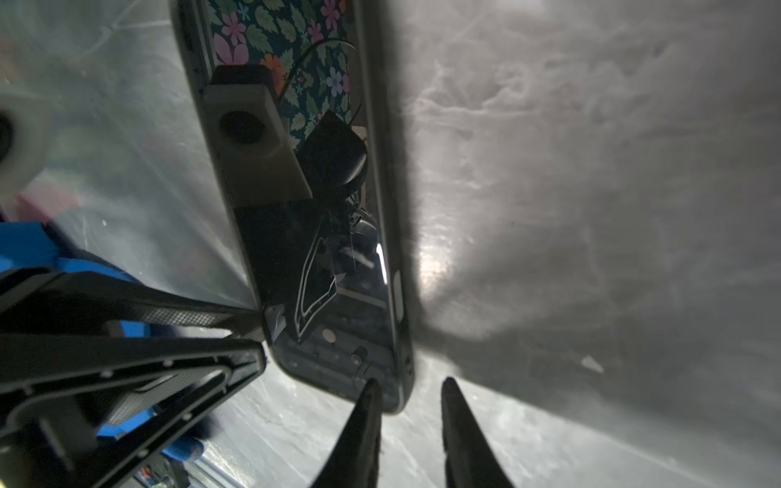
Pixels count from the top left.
Figure out the distance from the fingertips to the phone @ 310,199. No need to be exact. Spell it out.
Seventy millimetres

